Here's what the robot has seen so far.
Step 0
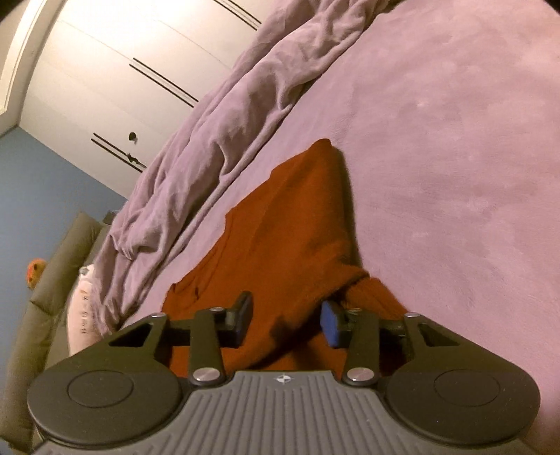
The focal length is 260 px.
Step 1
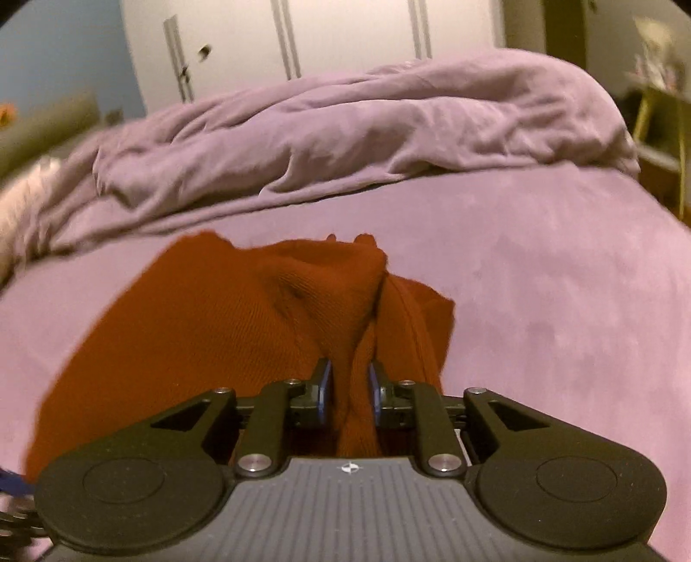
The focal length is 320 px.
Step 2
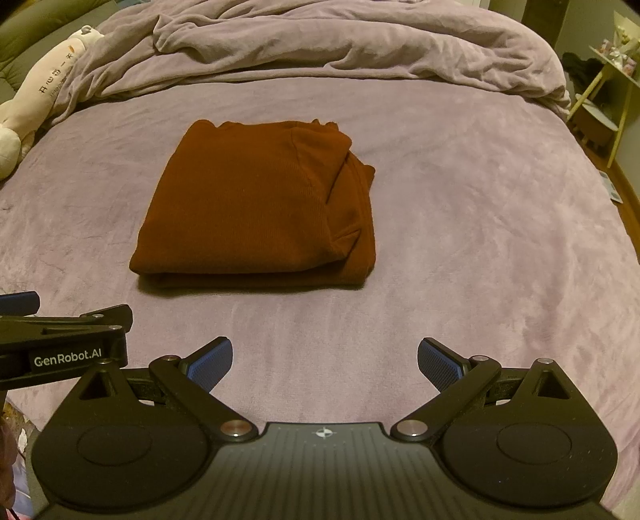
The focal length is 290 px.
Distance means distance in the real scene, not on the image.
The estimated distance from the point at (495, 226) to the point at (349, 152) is 0.21 m.
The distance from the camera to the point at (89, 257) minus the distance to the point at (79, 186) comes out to -0.07 m.
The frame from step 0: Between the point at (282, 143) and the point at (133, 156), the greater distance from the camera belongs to the point at (133, 156).
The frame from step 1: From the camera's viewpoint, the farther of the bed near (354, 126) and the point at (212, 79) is the point at (212, 79).
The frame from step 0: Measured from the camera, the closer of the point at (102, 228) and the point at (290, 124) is the point at (290, 124).
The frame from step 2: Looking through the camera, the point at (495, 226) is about 0.32 m away.
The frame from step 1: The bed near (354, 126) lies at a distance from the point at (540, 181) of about 0.26 m.
